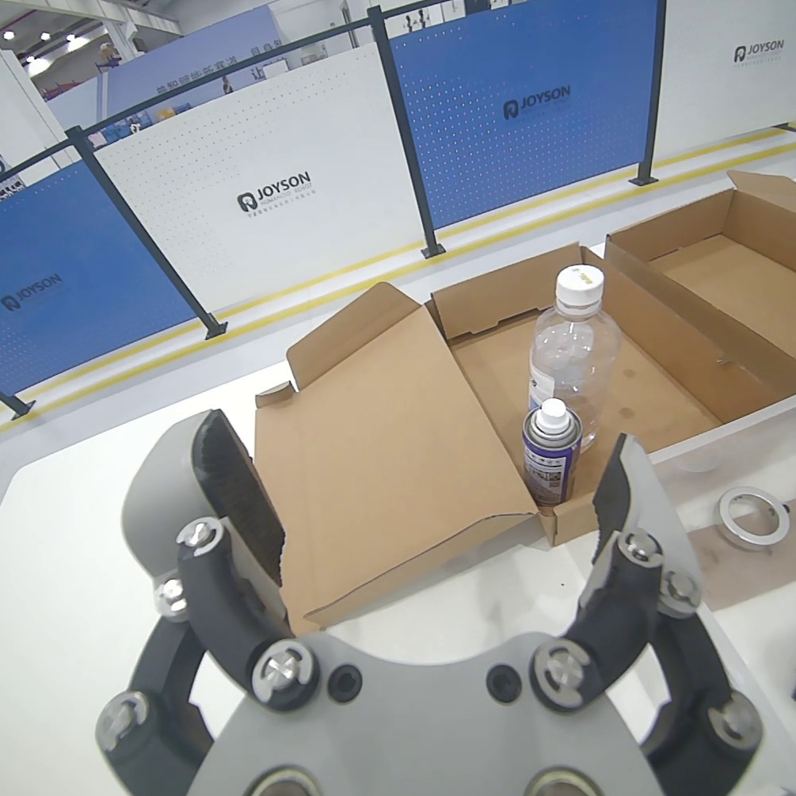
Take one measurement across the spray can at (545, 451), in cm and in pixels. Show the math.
Real size: about 4.2 cm
Endpoints: (523, 447), (578, 457)
Size in the image = sqrt((578 - 523)^2 + (457 - 447)^2) = 56 px
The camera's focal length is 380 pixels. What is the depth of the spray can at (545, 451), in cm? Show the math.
Depth = focal length * real size / size in the image = 380 * 4.2 / 56 = 28.5 cm
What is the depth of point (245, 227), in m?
2.079
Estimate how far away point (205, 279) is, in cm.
222.4
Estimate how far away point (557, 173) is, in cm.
228.3
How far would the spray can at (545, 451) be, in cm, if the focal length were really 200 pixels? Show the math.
Depth = focal length * real size / size in the image = 200 * 4.2 / 56 = 15.0 cm
